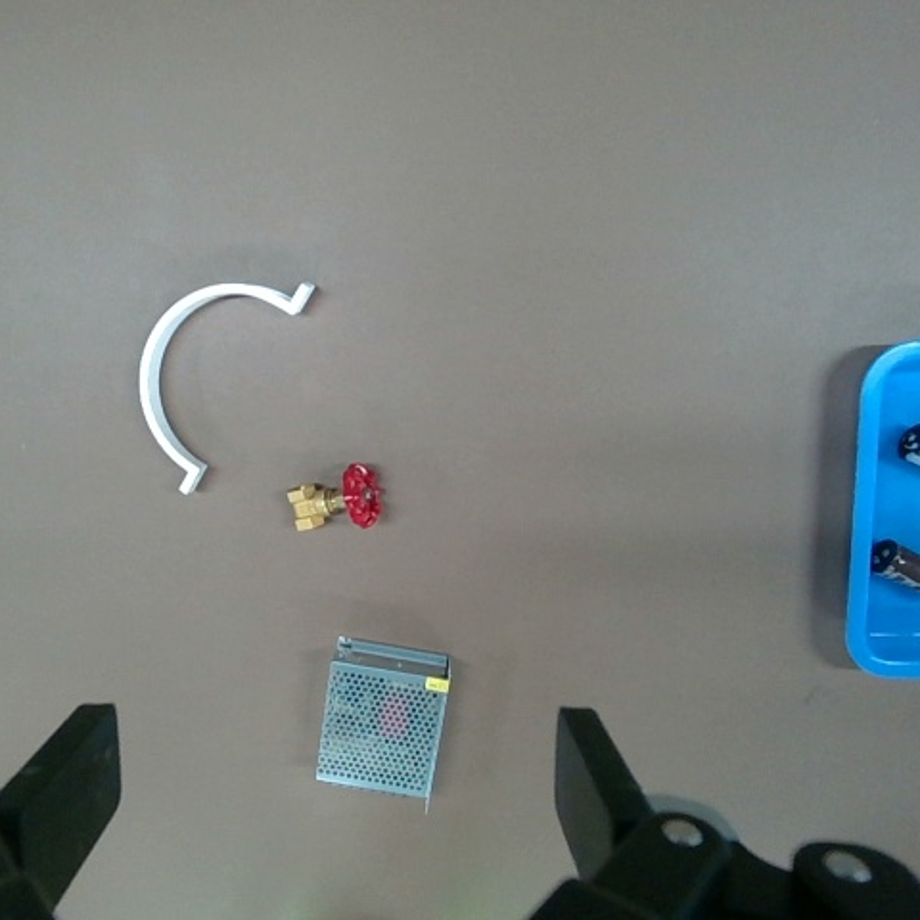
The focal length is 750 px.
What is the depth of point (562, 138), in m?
0.57
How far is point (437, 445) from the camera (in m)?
0.61
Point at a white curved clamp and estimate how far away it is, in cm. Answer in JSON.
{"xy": [158, 344], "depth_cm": 60.4}
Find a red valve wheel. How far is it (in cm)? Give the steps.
Position in the image: (363, 493)
Edges: (362, 464), (362, 528)
Size in pixels = 528 − 464 = 64 px
True size ≈ 5.0 cm
Distance = focal length × true size / size in pixels = 750 × 5.0 / 64 = 58.6 cm
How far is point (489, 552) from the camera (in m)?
0.62
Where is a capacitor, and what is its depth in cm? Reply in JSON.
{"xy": [896, 564], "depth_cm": 57.4}
